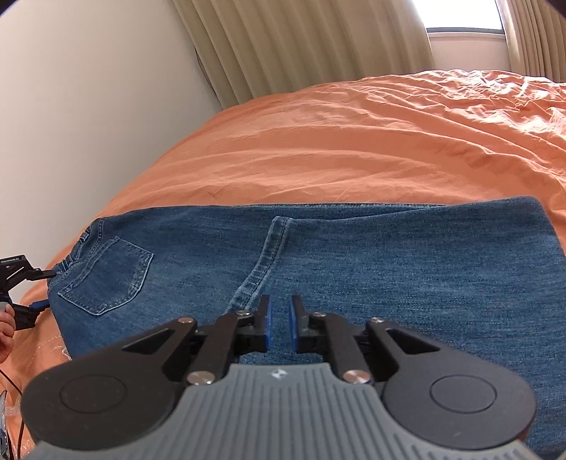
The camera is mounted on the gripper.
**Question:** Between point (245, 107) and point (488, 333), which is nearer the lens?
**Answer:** point (488, 333)

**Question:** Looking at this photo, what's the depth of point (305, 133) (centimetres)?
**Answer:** 43.9cm

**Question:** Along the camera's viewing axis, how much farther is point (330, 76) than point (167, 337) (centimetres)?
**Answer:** 120.2cm

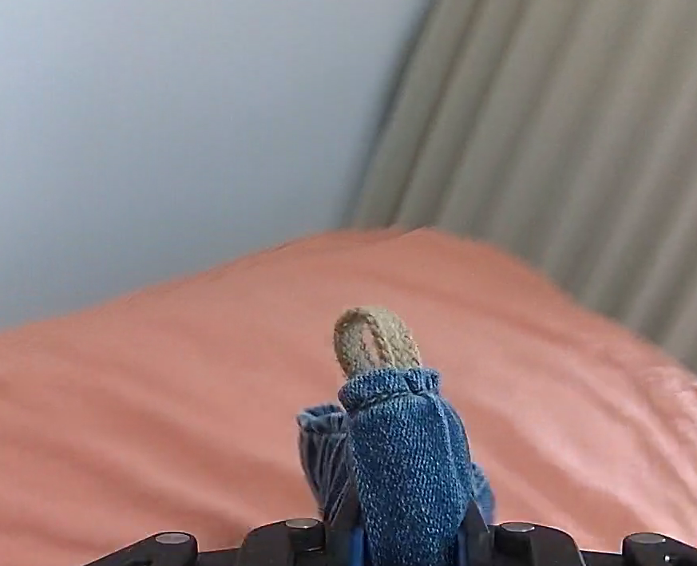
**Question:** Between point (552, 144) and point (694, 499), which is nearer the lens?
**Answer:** point (694, 499)

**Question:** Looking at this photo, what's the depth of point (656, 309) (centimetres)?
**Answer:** 144.6cm

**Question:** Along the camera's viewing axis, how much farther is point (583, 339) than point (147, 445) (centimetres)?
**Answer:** 48.2cm

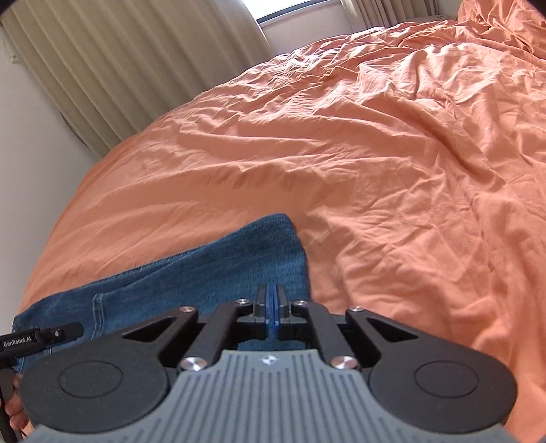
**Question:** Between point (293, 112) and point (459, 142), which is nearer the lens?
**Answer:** point (459, 142)

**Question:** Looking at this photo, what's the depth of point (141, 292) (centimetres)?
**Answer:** 26.2cm

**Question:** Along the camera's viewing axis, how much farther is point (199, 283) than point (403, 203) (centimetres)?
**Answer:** 3.4cm

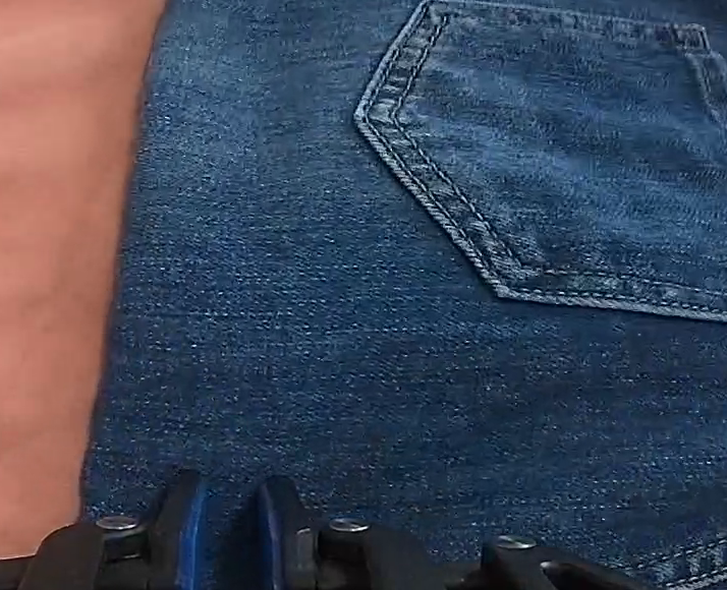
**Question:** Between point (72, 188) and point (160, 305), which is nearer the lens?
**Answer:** point (160, 305)

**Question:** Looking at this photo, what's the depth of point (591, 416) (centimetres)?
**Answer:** 15.5cm

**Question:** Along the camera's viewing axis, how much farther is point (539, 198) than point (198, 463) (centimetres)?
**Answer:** 5.0cm

